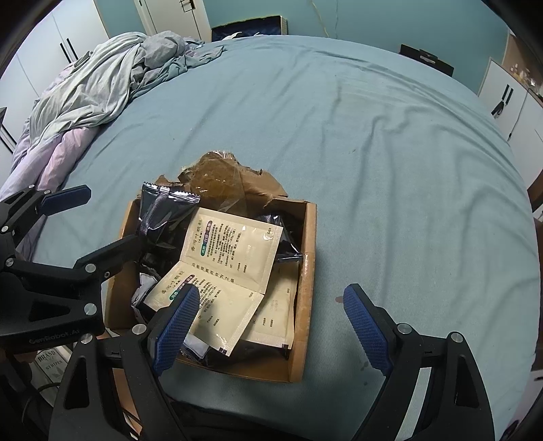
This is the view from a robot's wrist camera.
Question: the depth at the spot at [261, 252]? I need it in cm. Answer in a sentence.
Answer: The spot at [261, 252] sits 16.4 cm from the camera.

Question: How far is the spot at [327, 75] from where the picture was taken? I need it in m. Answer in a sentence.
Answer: In this image, the depth of the spot at [327, 75] is roughly 0.364 m.

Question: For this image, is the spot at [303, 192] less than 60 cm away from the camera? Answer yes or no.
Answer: Yes.

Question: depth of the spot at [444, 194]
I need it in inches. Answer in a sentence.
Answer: Looking through the camera, the spot at [444, 194] is about 8.4 in away.

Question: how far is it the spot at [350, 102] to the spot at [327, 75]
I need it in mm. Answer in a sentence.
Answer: The segment joining the spot at [350, 102] and the spot at [327, 75] has a length of 132 mm.

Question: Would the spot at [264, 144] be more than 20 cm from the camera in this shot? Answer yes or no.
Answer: Yes.

